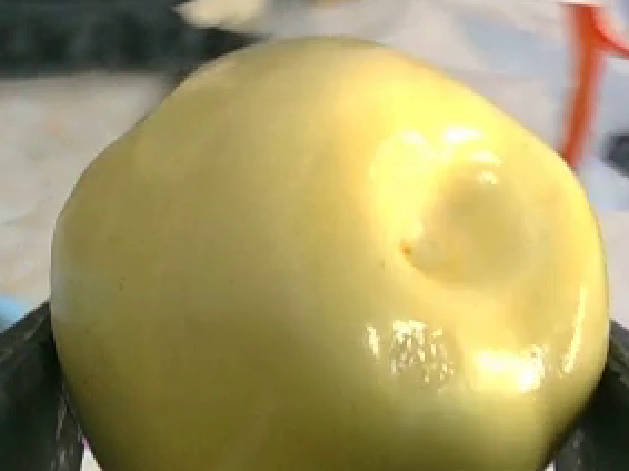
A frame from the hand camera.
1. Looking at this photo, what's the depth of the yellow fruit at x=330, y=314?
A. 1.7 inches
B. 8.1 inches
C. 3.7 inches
C. 3.7 inches
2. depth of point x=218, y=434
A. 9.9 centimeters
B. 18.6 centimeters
A. 9.9 centimeters
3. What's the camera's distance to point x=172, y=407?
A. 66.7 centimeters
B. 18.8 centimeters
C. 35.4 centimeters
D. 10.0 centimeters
D. 10.0 centimeters
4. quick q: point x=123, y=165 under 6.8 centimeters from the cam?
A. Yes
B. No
B. No
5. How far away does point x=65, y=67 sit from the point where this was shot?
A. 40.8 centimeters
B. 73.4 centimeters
A. 40.8 centimeters
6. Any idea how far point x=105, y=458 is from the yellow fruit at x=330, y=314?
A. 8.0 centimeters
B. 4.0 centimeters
B. 4.0 centimeters
